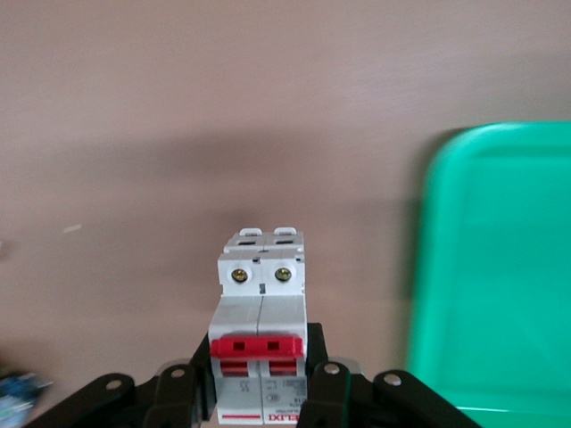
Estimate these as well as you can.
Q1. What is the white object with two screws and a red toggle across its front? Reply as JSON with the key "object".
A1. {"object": "circuit breaker"}

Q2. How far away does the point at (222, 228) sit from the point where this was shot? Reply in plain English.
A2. Looks like 26.8 centimetres.

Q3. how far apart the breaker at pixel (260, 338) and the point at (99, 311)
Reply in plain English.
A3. The distance is about 23.5 centimetres.

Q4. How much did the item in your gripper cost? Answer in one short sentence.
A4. I can't tell its price from the photo.

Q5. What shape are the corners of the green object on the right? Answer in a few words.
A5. Rounded.

